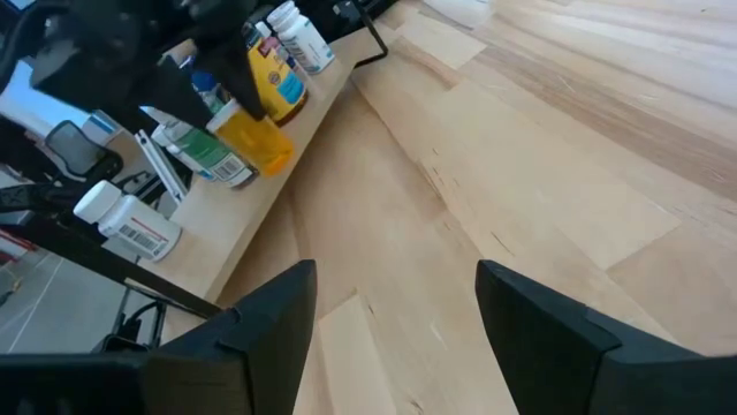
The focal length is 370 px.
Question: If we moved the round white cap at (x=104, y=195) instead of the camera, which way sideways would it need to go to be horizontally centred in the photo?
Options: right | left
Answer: right

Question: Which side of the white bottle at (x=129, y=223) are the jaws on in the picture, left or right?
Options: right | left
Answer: right

